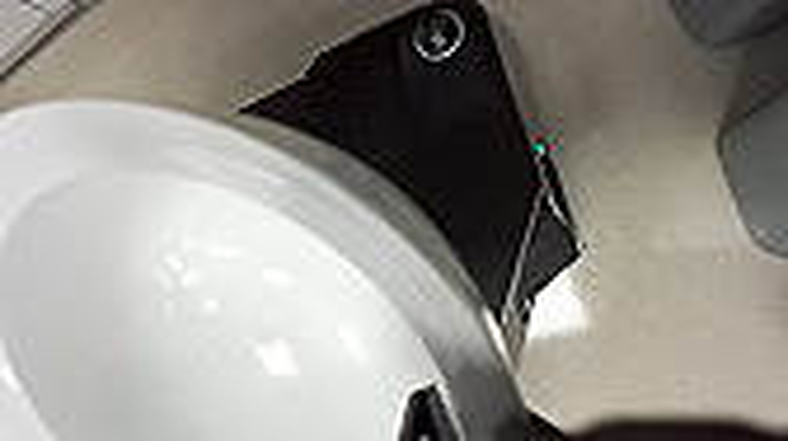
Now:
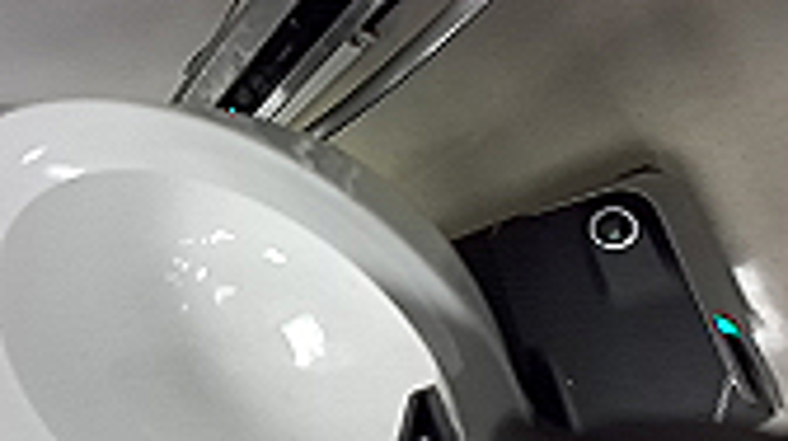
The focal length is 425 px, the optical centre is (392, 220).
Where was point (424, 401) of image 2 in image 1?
on the gripper
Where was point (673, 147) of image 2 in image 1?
[512, 30]
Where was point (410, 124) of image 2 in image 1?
out of view
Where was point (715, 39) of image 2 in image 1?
out of view
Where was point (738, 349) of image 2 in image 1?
[556, 174]
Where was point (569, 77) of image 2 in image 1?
out of view
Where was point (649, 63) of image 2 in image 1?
out of view
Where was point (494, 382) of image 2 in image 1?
on the gripper
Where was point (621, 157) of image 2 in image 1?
hidden
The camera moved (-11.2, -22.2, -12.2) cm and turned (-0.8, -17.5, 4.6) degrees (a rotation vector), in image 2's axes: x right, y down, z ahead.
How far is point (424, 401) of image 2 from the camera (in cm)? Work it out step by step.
Same point in image 1: it moves with the camera, so can't triangulate
Depth ≈ 12.5 cm
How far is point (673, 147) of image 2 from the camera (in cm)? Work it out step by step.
Same point in image 1: (512, 30)
Lens distortion: small
Corrected for the turn = (512, 30) rotated by (0.8, 17.5, -4.6) degrees = (652, -21)
Shift in y = -21 - 147 = -168 px
Pixels from centre = -21 - 220 = -241 px
Depth = (focal length · move down - pixels from centre · move ahead) / shift = (425 · (-22.2) - (-241) · (-12.2)) / (-168) = (-9435 - 2940.2) / (-168) = -12375.2 / (-168) = 73.7 cm
